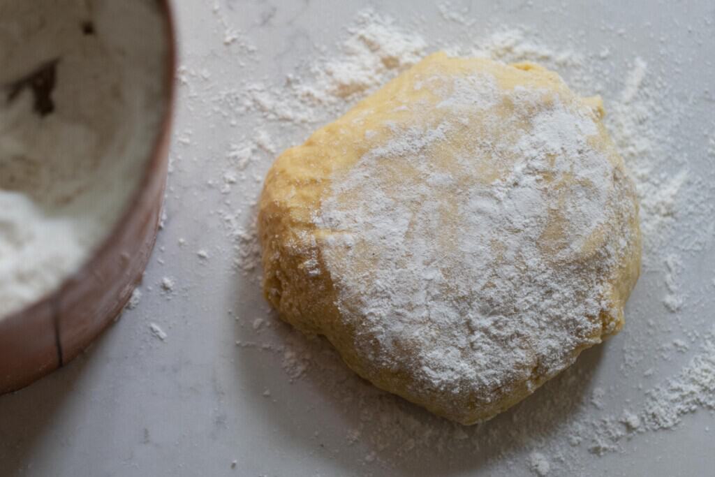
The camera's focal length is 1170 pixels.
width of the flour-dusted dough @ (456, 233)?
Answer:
approximately 16.0 cm
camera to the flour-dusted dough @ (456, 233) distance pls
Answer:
approximately 49.6 cm
